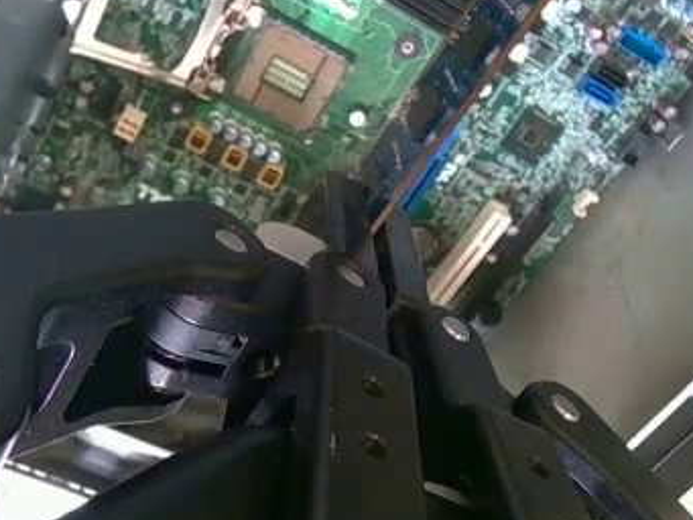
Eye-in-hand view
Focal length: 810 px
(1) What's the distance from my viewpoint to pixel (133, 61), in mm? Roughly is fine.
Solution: 329
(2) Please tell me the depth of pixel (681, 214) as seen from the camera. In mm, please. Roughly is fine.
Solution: 332
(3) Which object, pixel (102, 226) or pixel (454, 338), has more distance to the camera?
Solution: pixel (454, 338)
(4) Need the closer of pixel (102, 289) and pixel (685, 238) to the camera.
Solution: pixel (102, 289)
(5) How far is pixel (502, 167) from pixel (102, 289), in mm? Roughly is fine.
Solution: 308
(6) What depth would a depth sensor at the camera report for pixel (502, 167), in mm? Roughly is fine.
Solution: 379
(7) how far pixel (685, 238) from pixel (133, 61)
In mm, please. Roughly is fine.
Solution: 236
